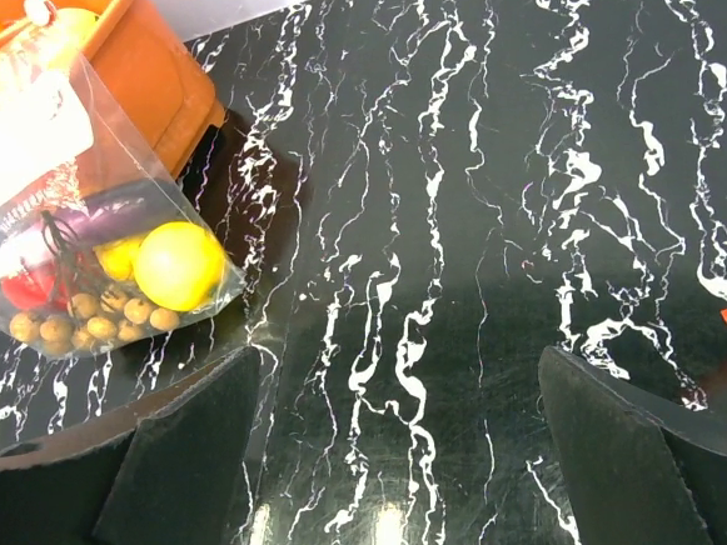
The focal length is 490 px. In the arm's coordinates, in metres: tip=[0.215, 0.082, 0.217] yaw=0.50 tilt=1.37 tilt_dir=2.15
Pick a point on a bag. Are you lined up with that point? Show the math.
Bag: at (111, 263)
Going straight down, the gripper lands at: (518, 462)
Error right in the picture ~ -0.305 m
Error up in the picture ~ 0.164 m
Picture right, in the arm's axes = (cos(yaw), sin(yaw)) = (cos(0.50), sin(0.50)) = (0.878, 0.479)
Picture up, in the arm's axes = (-sin(yaw), cos(yaw)) = (-0.479, 0.878)
Move = error right * picture right + error up * picture up = -0.305 * (0.878, 0.479) + 0.164 * (-0.479, 0.878) = (-0.346, -0.002) m
New position = tip + move = (0.215, 0.082) + (-0.346, -0.002) = (-0.131, 0.080) m
Length of the move = sqrt((-0.346)**2 + (-0.002)**2) = 0.346 m
Lined up (within 0.02 m)? 0.346 >= 0.02, so no
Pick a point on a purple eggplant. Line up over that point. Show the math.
Purple eggplant: at (125, 210)
Going straight down, the gripper lands at: (518, 462)
Error right in the picture ~ -0.273 m
Error up in the picture ~ 0.193 m
Picture right, in the arm's axes = (cos(yaw), sin(yaw)) = (cos(0.50), sin(0.50)) = (0.878, 0.479)
Picture up, in the arm's axes = (-sin(yaw), cos(yaw)) = (-0.479, 0.878)
Move = error right * picture right + error up * picture up = -0.273 * (0.878, 0.479) + 0.193 * (-0.479, 0.878) = (-0.332, 0.039) m
New position = tip + move = (0.215, 0.082) + (-0.332, 0.039) = (-0.117, 0.121) m
Length of the move = sqrt((-0.332)**2 + 0.039**2) = 0.334 m
Already lined up (within 0.02 m)? 0.334 >= 0.02, so no
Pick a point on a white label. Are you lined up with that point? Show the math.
White label: at (44, 121)
Going straight down, the gripper lands at: (518, 462)
Error right in the picture ~ -0.270 m
Error up in the picture ~ 0.215 m
Picture right, in the arm's axes = (cos(yaw), sin(yaw)) = (cos(0.50), sin(0.50)) = (0.878, 0.479)
Picture up, in the arm's axes = (-sin(yaw), cos(yaw)) = (-0.479, 0.878)
Move = error right * picture right + error up * picture up = -0.270 * (0.878, 0.479) + 0.215 * (-0.479, 0.878) = (-0.340, 0.059) m
New position = tip + move = (0.215, 0.082) + (-0.340, 0.059) = (-0.125, 0.141) m
Length of the move = sqrt((-0.340)**2 + 0.059**2) = 0.345 m
Lined up (within 0.02 m)? 0.345 >= 0.02, so no
